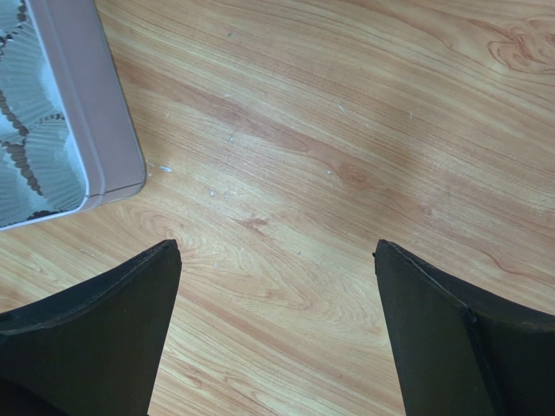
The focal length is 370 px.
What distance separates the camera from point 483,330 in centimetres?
6.9

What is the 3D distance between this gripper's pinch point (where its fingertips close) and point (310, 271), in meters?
0.11

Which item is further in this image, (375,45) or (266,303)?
(266,303)

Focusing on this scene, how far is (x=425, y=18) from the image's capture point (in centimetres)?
20.7

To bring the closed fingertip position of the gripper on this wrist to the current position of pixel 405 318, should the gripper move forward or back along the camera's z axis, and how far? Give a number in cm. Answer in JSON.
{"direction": "back", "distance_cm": 3.8}

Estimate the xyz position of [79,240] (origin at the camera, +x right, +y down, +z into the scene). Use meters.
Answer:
(-0.158, 0.026, 0.297)

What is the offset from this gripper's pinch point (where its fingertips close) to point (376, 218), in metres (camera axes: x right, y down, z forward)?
(0.064, -0.010, 0.088)

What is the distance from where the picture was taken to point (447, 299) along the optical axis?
3.35 inches

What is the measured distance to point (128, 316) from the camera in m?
0.10

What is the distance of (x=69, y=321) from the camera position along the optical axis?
7.3 centimetres

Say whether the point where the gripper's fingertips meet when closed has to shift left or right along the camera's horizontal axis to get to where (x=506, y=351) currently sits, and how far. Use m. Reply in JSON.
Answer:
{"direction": "right", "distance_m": 0.039}

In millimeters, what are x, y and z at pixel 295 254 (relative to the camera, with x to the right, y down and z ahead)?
(12, 32, 256)

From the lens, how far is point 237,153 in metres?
0.25

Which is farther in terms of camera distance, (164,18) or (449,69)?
(164,18)

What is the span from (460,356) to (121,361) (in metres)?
0.08

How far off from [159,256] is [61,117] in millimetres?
167

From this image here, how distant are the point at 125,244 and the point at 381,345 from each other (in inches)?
7.99

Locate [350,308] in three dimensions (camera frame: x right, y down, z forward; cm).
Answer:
(5.0, 6.9, 25.6)

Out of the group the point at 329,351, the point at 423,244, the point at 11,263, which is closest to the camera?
the point at 423,244

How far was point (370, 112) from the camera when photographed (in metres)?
0.23

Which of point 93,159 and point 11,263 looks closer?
point 93,159

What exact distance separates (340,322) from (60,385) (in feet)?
0.70

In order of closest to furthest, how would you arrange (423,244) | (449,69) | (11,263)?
(449,69)
(423,244)
(11,263)

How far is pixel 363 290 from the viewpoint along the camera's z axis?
0.823ft

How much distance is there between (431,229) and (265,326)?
0.14 metres

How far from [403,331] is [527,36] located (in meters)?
0.18

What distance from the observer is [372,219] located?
0.783 ft
